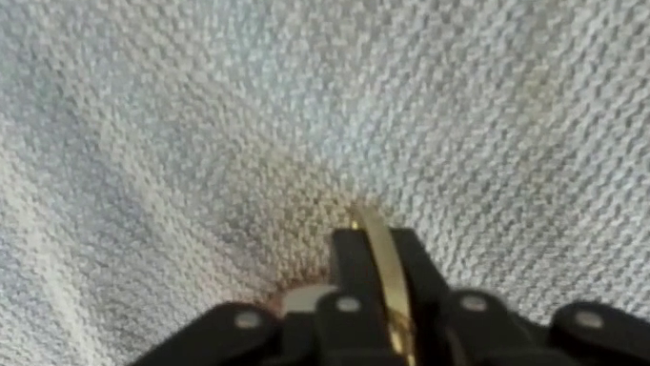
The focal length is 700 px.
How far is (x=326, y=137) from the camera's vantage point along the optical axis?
191 millimetres

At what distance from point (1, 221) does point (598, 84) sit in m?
0.17

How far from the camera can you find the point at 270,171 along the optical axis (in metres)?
0.20

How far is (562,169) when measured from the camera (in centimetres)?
19.7

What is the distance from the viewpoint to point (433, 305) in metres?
0.14

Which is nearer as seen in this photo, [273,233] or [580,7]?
[580,7]

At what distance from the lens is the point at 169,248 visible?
0.21 meters

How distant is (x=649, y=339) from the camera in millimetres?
120

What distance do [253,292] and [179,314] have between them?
27 mm

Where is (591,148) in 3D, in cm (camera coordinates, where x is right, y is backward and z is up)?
(7.0, -19.4, 0.9)

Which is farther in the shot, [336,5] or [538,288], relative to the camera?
[538,288]

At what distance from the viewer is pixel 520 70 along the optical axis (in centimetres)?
18.4

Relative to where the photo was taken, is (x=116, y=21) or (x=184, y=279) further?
(x=184, y=279)

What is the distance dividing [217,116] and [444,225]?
0.238ft

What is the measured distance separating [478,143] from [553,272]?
0.162 ft

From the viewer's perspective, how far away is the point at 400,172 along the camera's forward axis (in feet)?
0.65

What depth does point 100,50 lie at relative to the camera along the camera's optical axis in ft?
0.58

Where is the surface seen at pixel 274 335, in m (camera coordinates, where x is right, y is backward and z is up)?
(-0.009, -0.118, -0.026)

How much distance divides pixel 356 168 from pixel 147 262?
7.0 cm

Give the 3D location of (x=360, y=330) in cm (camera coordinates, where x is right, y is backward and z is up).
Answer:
(0.6, -12.0, -2.5)

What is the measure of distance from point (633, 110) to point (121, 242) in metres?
0.15
